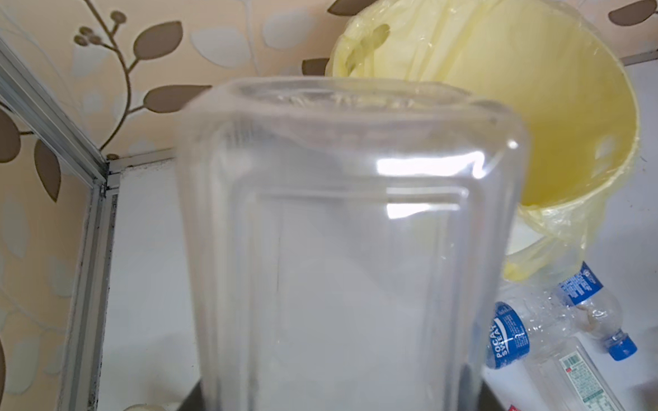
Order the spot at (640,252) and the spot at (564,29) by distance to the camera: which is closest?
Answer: The spot at (564,29)
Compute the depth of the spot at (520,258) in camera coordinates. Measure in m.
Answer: 0.294 meters
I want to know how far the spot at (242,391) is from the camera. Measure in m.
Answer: 0.075 meters
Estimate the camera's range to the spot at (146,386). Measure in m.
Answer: 0.497 meters
